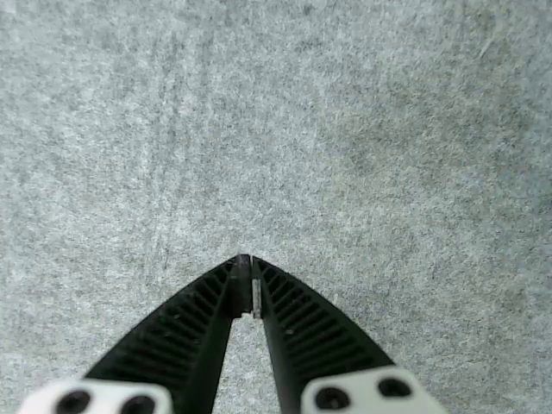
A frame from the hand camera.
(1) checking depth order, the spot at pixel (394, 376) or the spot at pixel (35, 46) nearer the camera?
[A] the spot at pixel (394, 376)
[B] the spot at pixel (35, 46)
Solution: [A] the spot at pixel (394, 376)
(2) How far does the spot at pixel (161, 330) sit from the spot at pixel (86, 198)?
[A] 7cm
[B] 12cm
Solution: [B] 12cm
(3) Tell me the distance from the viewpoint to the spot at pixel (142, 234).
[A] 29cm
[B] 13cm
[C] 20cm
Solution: [C] 20cm
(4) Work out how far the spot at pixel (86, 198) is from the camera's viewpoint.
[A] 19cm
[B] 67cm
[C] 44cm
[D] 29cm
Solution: [A] 19cm
